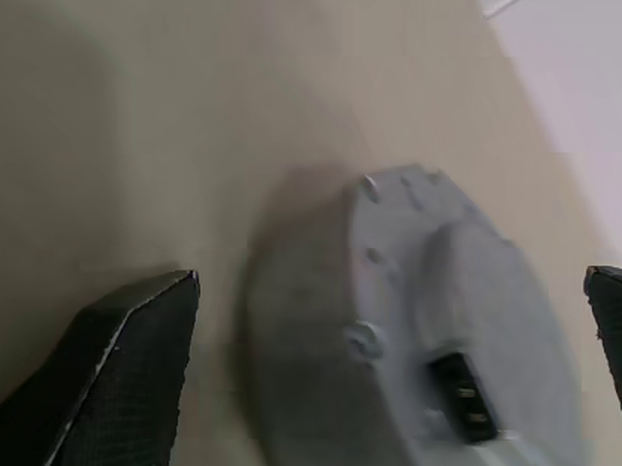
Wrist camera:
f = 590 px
Operator: The surface at column 422, row 224 from the surface at column 211, row 381, distance, in inches? A rough figure will do.
Robot: Estimated: 2 inches.
Operator: The surface at column 373, row 266 from the surface at column 96, row 329, distance, in inches? A rough figure will do.
Robot: Estimated: 2 inches.
Operator: The surface at column 311, row 224 from the surface at column 417, row 311, distance, in inches? A rough figure will do.
Robot: Estimated: 1 inch.
Operator: Find the depth of the surface at column 373, row 266. In inches, please. A rough figure will do.
Robot: Close to 4 inches.
Operator: What's the distance to the surface at column 96, row 329 from the camera position, in inches? A rough figure will do.
Robot: Roughly 3 inches from the viewpoint.
Operator: Compute the depth of the surface at column 211, row 381 in camera coordinates. In inches, please. A rough figure will do.
Robot: Close to 4 inches.
Operator: Quick one: depth of the surface at column 422, row 224, in inches? A rough figure will do.
Robot: Its depth is about 5 inches.
Operator: What is the distance between the camera and the surface at column 311, row 224, in inches? A rough figure will do.
Robot: Looks like 5 inches.
